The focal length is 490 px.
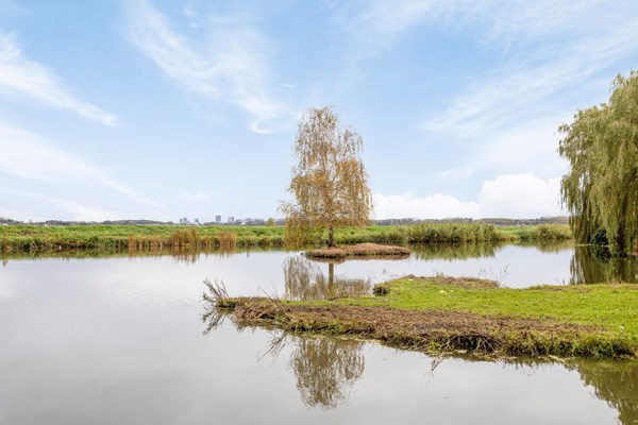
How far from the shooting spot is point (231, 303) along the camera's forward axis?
1191 centimetres

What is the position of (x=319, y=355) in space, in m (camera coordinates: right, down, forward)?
(0.01, 2.30, 7.89)

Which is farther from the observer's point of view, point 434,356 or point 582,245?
point 582,245

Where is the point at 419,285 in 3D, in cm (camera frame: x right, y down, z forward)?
(290, 210, 1419)

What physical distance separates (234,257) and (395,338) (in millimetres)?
22044

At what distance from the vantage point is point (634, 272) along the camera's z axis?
18.2m

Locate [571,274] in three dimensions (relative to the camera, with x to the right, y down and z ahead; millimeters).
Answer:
(9488, 2337, 18469)

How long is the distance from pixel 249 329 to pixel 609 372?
6.20 metres

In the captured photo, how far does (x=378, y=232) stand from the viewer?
48188 millimetres

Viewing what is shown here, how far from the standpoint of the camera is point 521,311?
990 cm

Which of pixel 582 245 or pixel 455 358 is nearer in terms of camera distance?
pixel 455 358

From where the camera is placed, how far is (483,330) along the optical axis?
8.05 m

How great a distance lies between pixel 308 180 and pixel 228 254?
7.32 metres

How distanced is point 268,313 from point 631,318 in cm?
698

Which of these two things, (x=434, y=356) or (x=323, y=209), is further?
(x=323, y=209)

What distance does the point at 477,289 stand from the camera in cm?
1345

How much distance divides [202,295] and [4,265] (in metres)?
15.2

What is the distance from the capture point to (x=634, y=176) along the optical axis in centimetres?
1920

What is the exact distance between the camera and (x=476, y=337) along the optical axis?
26.0 feet

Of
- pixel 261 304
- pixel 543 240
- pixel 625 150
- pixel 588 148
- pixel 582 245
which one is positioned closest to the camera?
pixel 261 304

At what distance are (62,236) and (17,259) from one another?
1165 centimetres

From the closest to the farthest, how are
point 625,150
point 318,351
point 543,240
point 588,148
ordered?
1. point 318,351
2. point 625,150
3. point 588,148
4. point 543,240

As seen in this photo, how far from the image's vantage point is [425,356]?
771cm
